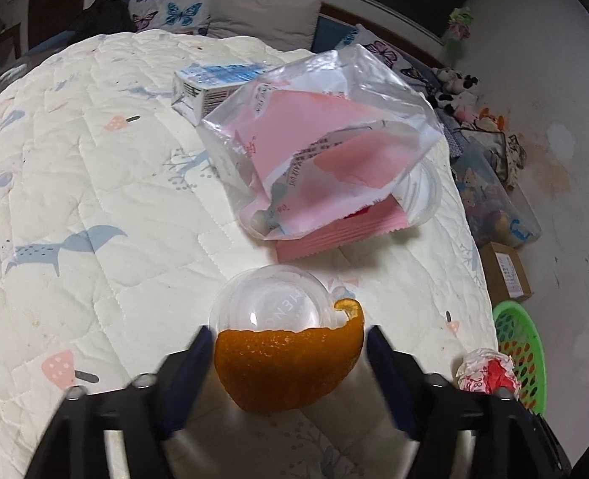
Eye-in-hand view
For this image, is the camera closer to pixel x=506, y=322 or not, when compared with pixel x=92, y=336? Answer: no
From where this photo was taken, how far away is pixel x=225, y=439, in inches? Answer: ~3.7 inches
Along the viewing direction, how far away is pixel x=207, y=318, in inches? Answer: ~5.0 inches
Looking at this photo, what's the depth of pixel x=295, y=135, in inches? Answer: ~4.3 inches
